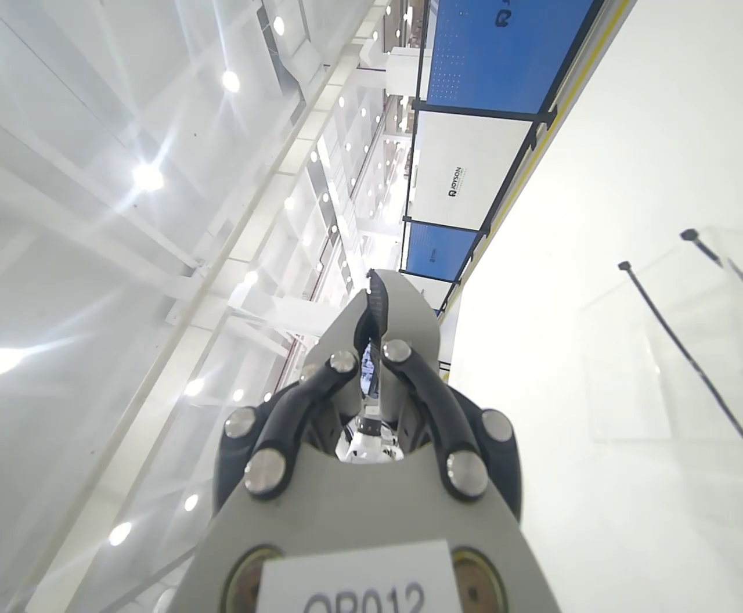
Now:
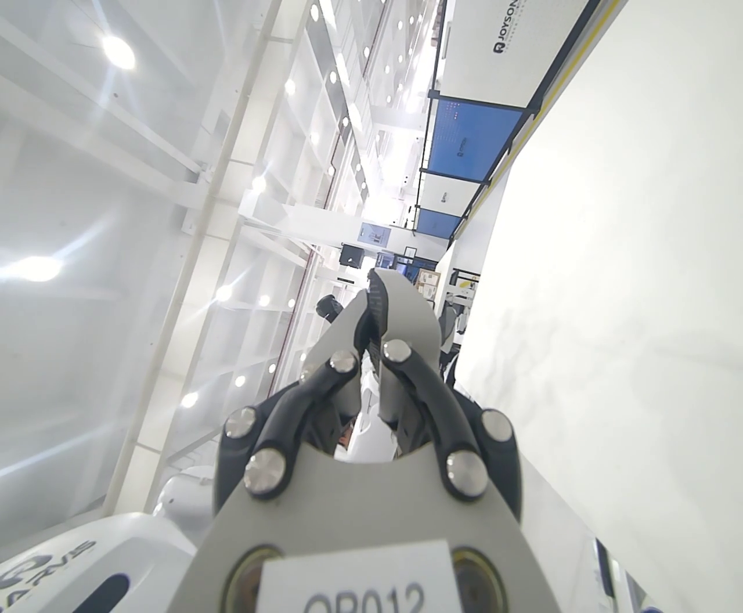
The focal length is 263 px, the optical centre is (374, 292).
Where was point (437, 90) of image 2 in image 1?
[409, 215]
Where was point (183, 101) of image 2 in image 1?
[195, 212]
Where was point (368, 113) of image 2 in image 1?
[354, 223]
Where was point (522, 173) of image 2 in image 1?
[470, 299]
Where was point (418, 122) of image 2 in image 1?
[396, 231]
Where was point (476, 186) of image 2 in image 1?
[448, 284]
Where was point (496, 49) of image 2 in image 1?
[450, 194]
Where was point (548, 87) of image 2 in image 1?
[493, 217]
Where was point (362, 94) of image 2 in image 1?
[349, 209]
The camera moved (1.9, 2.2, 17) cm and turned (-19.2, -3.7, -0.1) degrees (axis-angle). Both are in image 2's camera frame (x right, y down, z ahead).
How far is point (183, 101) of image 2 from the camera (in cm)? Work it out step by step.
Match in image 1: (195, 212)
Lens distortion: small
Corrected for the turn = (195, 212) rotated by (19.2, 3.7, 0.1) degrees = (190, 107)
Shift in x = 190 - 183 = 7 px, too small to triangulate
Estimated depth ≈ 526.3 cm
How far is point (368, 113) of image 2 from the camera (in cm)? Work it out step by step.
Match in image 1: (354, 223)
Lens distortion: small
Corrected for the turn = (354, 223) rotated by (19.2, 3.7, 0.1) degrees = (370, 116)
Shift in y = 116 - 113 = 3 px, too small to triangulate
Estimated depth ≈ 828.6 cm
